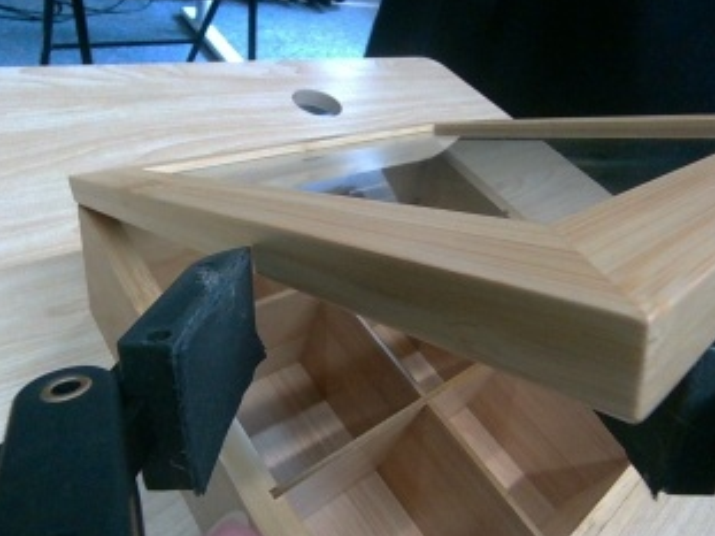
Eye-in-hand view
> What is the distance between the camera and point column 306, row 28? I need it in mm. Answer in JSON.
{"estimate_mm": 2095}
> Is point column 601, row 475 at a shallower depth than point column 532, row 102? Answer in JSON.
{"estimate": true}
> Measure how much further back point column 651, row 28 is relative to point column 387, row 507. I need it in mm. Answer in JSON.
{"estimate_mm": 876}
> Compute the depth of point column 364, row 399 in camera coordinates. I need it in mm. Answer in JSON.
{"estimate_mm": 231}
